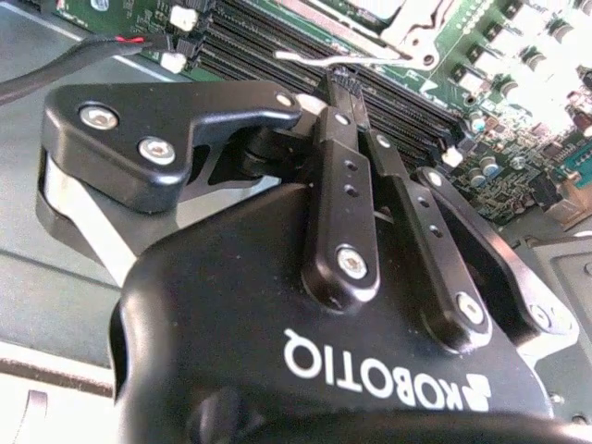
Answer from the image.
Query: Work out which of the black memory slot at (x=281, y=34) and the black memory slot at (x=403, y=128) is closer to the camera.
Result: the black memory slot at (x=281, y=34)
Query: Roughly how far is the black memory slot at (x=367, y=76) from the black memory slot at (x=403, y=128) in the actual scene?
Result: 1.4 inches
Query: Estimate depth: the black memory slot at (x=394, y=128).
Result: 7.7 inches
